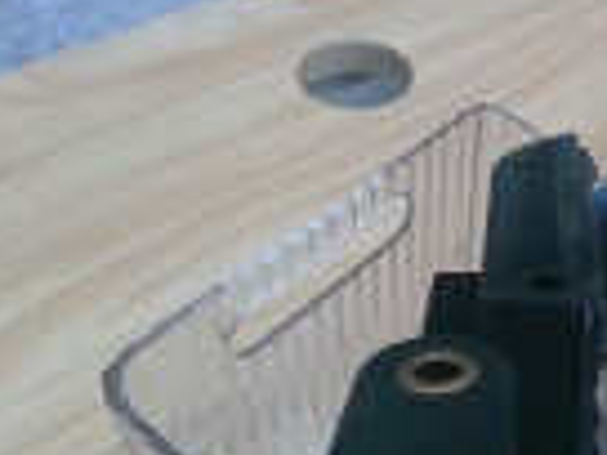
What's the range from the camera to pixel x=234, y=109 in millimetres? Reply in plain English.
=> Maybe 417 mm.
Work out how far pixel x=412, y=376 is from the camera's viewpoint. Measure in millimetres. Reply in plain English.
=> Depth: 74 mm.
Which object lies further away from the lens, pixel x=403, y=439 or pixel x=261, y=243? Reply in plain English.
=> I think pixel x=261, y=243.
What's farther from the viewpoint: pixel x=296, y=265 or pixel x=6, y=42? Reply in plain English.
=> It's pixel x=6, y=42.
